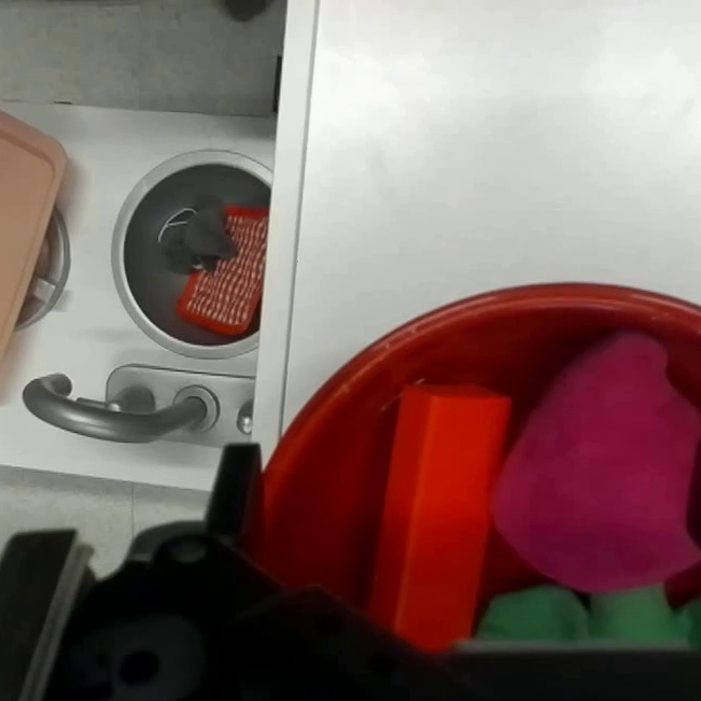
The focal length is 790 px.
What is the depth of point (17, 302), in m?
0.624
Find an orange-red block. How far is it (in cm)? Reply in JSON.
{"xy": [442, 505], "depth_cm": 21.5}
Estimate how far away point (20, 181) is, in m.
0.623
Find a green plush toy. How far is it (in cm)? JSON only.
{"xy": [634, 616], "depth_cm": 21.8}
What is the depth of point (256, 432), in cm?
25.5
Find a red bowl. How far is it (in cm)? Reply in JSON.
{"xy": [586, 296], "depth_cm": 18.9}
